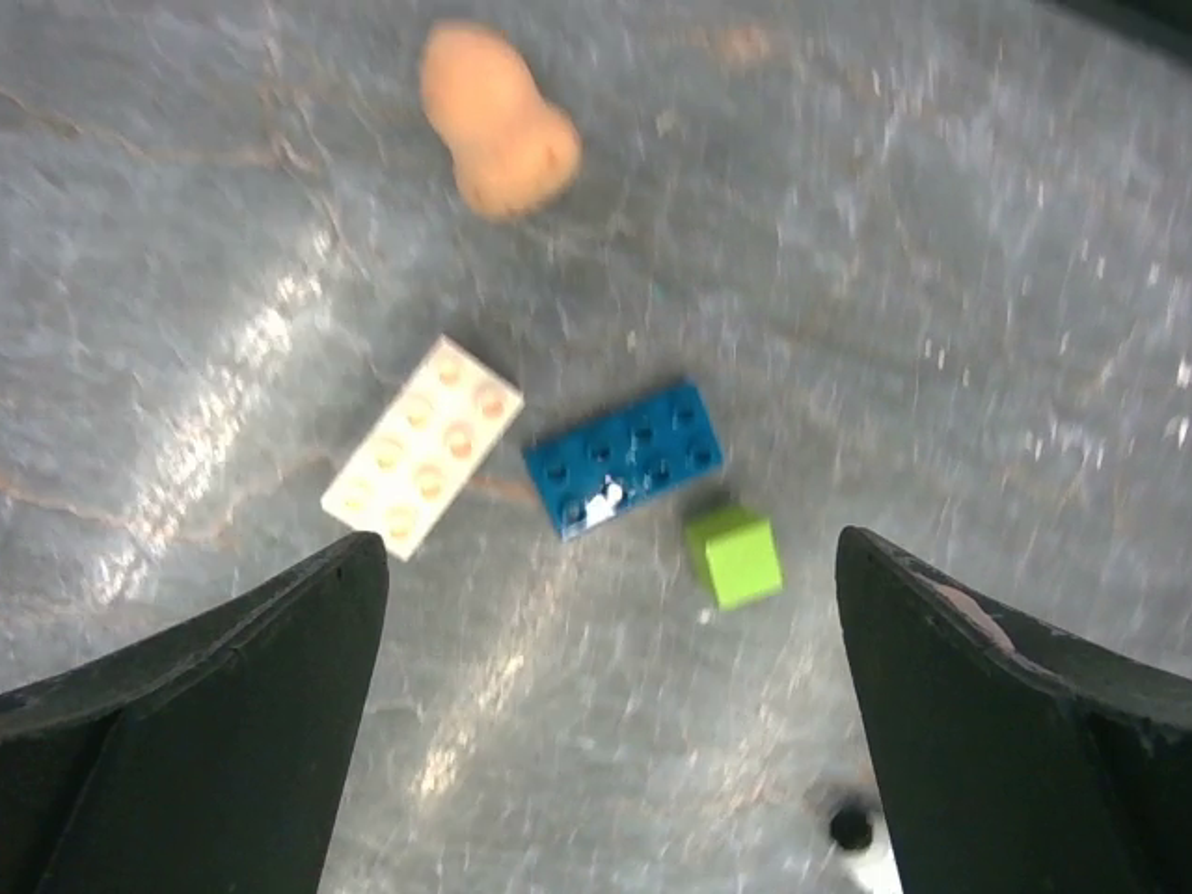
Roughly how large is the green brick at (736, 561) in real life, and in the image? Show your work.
Actual size ≈ 3.4 cm
Edges: (722, 508), (747, 601)
Size in pixels = √((747 - 722)² + (601 - 508)²) = 96 px
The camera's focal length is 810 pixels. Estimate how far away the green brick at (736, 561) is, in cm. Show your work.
Depth = focal length · actual size / size in pixels = 810 · 3.4 / 96 = 28.7 cm
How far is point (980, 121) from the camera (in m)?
0.291
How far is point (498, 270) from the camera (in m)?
0.261
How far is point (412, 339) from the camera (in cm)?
25.9
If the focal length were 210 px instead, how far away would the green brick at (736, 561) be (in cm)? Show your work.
Depth = focal length · actual size / size in pixels = 210 · 3.4 / 96 = 7.4 cm
